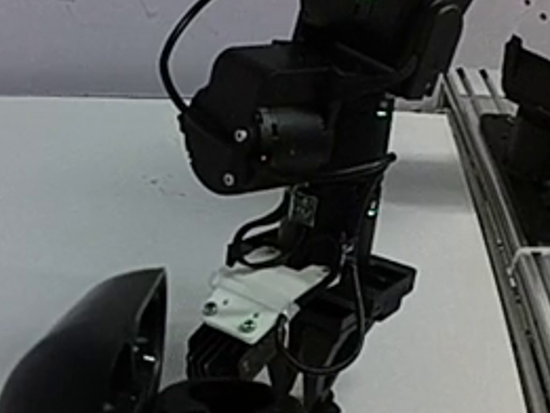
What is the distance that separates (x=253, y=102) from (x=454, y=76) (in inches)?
21.13

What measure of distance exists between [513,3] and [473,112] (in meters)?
0.135

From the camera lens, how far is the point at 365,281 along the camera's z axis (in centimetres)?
40.8

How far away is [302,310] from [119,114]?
16.93 inches

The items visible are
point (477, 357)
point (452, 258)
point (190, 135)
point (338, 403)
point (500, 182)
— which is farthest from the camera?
point (500, 182)

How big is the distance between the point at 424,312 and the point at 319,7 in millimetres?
269

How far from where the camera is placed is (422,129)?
0.754 m

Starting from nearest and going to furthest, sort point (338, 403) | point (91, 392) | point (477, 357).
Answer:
point (91, 392) < point (338, 403) < point (477, 357)

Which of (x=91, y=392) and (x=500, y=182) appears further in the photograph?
(x=500, y=182)

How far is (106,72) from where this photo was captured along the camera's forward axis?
81.4 centimetres

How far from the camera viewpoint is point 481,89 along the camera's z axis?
80.7cm

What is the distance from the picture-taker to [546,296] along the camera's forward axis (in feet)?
1.783

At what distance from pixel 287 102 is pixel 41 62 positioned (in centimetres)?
55.4

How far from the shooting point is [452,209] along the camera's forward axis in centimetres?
64.6

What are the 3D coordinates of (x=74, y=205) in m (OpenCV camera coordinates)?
(-0.179, -0.001, 0.628)

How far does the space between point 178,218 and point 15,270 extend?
5.80 inches

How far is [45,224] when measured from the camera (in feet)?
1.990

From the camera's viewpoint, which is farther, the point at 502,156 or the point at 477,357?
the point at 502,156

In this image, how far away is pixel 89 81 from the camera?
81.8 cm

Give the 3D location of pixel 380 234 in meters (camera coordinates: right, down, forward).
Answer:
(0.090, 0.024, 0.612)

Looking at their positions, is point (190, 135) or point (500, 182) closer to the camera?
point (190, 135)

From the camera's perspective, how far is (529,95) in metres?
0.594

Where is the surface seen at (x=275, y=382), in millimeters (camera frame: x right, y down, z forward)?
(1, 110, 440)
